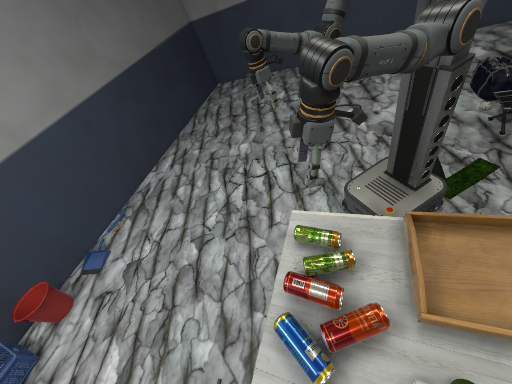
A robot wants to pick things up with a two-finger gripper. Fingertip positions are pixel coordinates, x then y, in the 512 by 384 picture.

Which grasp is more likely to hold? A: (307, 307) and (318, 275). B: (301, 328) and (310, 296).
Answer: A

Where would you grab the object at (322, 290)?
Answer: [[309, 305], [316, 276]]

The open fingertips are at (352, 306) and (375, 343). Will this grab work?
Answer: Yes

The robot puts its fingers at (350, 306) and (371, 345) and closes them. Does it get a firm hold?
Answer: Yes

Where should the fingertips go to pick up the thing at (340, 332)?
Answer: [[344, 310], [367, 345]]

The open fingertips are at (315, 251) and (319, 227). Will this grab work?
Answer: Yes

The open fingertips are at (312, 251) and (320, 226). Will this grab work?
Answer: Yes

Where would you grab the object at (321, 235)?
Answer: [[313, 251], [320, 227]]

